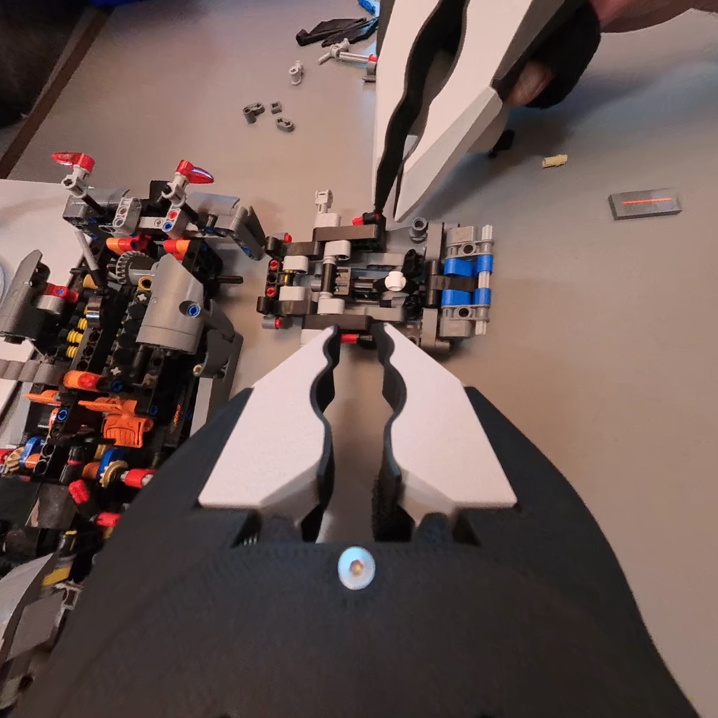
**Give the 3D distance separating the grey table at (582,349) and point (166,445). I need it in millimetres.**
222

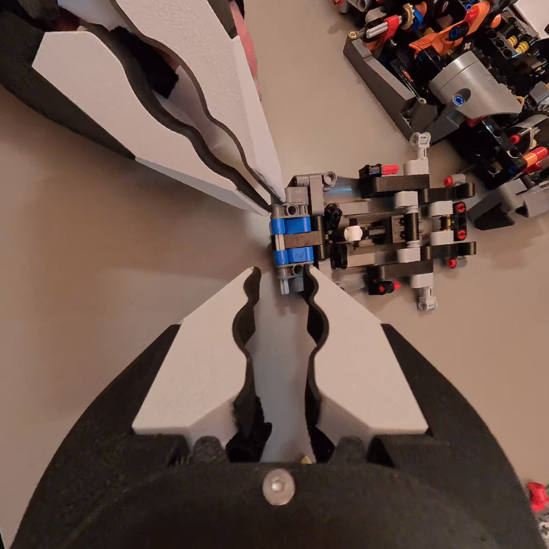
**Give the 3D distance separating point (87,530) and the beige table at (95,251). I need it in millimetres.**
168

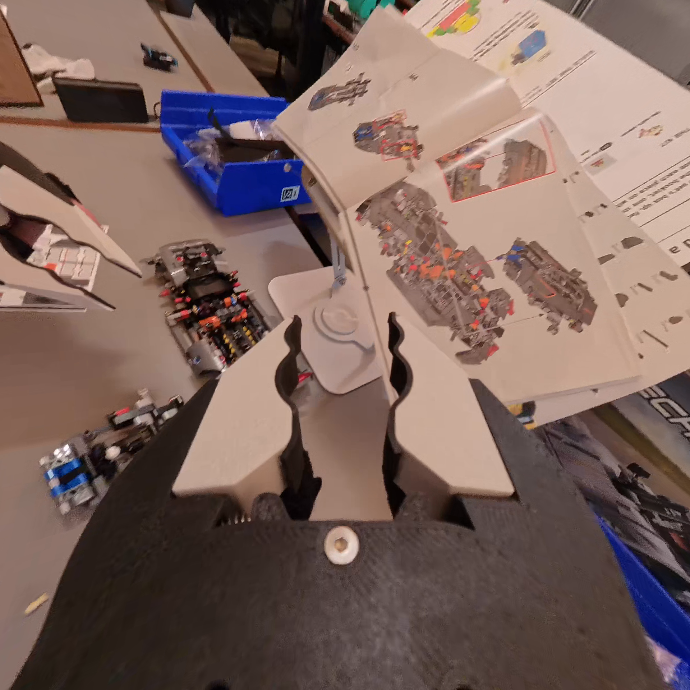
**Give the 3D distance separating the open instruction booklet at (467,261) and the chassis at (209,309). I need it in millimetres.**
309

